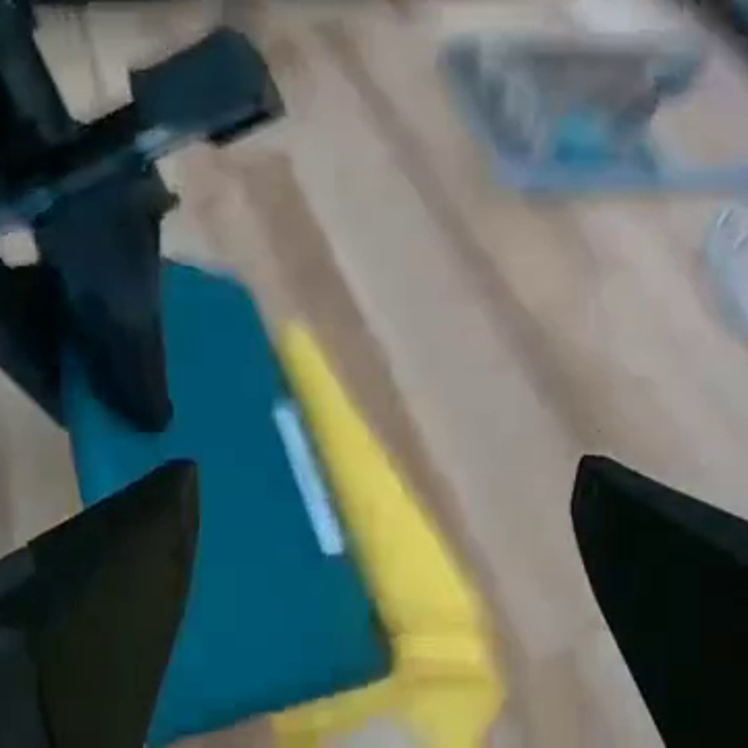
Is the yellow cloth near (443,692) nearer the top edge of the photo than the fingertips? no
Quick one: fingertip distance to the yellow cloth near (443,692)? 0.172 metres
